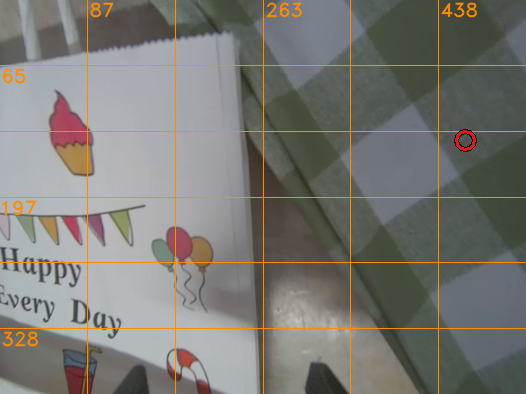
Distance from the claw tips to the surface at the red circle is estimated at 90 mm.
